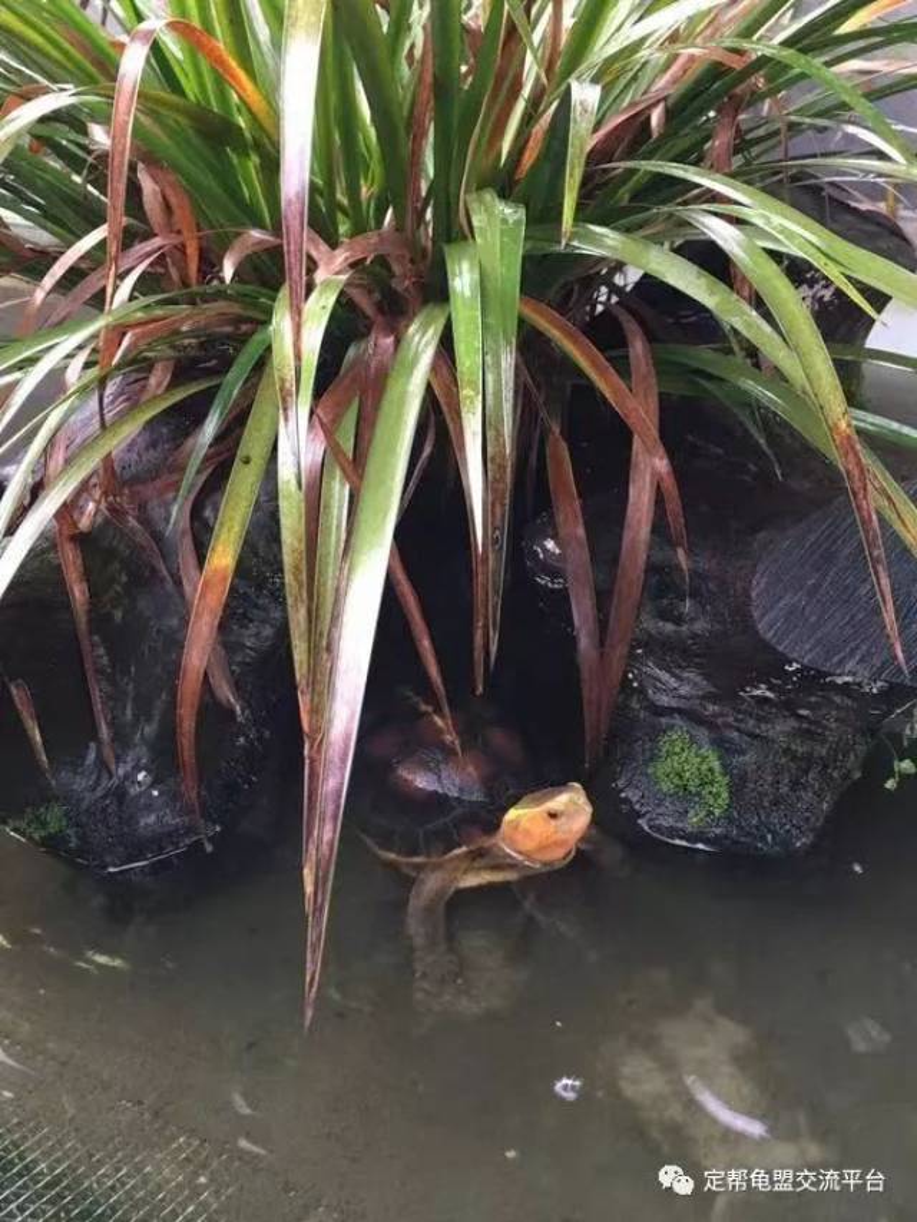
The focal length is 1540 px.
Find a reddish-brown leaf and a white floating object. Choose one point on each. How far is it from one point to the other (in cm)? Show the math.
Reddish-brown leaf: pixel (632, 526), depth: about 63.0 cm
White floating object: pixel (727, 1112), depth: about 60.0 cm
Offset in the image plane: about 23.2 cm
Depth offset = 63.0 - 60.0 = 3.0 cm
Total distance = sqrt(offset in the image plane^2 + depth offset^2) = sqrt(23.2^2 + 3.0^2) = 23.4 cm
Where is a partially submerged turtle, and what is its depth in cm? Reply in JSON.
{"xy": [464, 820], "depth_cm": 70.6}
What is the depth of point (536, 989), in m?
0.642
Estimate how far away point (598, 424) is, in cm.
77.2
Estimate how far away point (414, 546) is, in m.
0.754
